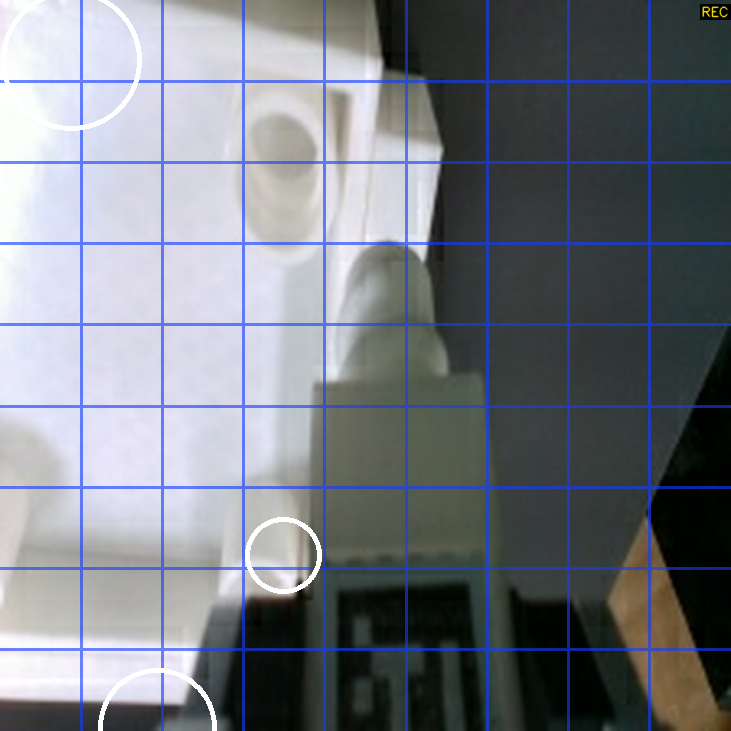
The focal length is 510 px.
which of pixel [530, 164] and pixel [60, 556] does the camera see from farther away pixel [60, 556]
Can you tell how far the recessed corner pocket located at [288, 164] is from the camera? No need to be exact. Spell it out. seven inches
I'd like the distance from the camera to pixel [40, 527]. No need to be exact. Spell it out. nine inches
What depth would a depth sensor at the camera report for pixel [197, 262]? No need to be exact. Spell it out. seven inches
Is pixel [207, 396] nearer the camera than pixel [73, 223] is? nope
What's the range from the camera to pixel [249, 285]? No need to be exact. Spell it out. eight inches
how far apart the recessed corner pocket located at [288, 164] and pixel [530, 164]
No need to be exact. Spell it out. three inches
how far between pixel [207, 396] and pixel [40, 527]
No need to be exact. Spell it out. three inches
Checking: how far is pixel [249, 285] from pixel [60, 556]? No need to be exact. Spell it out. five inches
